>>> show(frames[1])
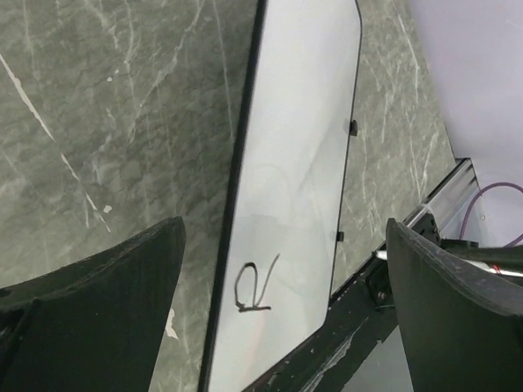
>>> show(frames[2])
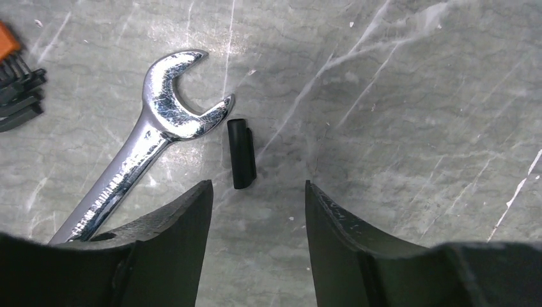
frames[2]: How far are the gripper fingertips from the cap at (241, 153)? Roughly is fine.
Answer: 28 millimetres
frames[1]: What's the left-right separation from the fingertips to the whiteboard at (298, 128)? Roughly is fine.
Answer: right 3 millimetres
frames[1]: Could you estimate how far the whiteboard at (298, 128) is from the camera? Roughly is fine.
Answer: 315 millimetres
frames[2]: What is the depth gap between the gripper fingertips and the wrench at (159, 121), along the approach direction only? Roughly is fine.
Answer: 33 millimetres
